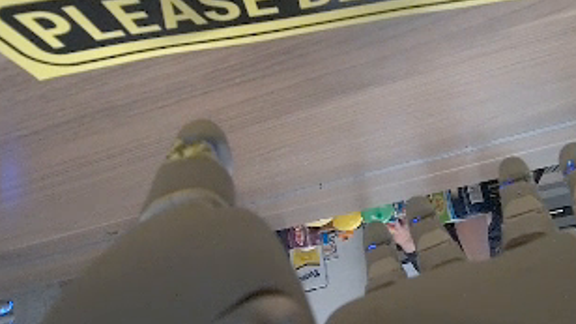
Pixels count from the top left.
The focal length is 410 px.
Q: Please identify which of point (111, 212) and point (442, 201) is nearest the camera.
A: Point (111, 212)
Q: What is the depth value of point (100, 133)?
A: 268 mm
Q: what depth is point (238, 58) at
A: 202 mm
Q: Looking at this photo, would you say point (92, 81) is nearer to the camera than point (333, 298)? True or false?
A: True
